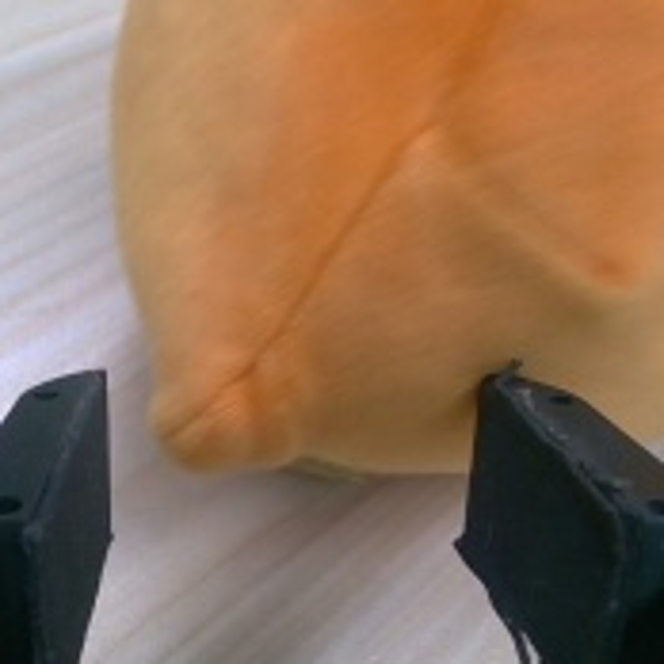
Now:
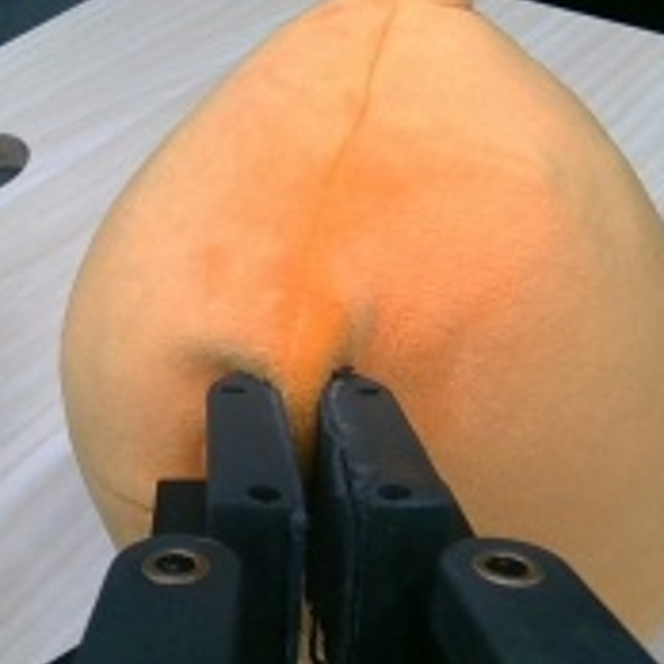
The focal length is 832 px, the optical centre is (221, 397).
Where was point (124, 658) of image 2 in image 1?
on the gripper
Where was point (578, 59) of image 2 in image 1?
out of view
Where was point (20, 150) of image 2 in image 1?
out of view
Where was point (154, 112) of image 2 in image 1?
out of view
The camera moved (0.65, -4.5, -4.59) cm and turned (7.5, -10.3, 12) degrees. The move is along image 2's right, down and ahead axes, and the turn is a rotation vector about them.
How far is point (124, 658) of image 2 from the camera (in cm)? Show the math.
Match in image 1: it moves with the camera, so can't triangulate
Depth ≈ 6.1 cm
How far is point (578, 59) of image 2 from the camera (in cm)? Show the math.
Match in image 1: out of view, so can't triangulate
Depth ≈ 36.5 cm
